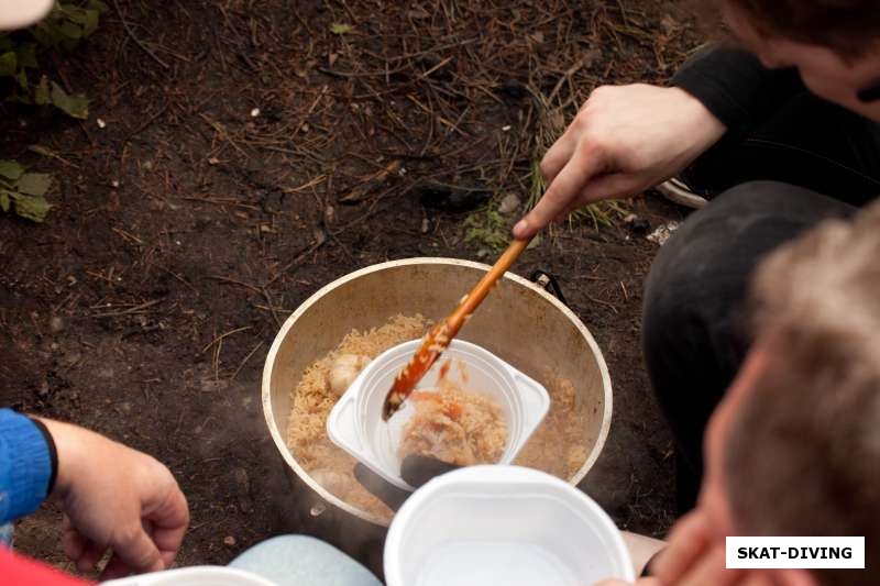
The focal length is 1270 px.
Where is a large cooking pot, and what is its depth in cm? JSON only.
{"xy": [435, 295], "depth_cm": 123.6}
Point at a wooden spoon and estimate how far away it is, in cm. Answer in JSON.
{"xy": [448, 331], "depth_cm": 104.0}
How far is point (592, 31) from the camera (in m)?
1.568
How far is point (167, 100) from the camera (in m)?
1.457
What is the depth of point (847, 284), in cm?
61.2
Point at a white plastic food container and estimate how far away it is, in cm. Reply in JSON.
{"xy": [461, 371], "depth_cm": 119.7}
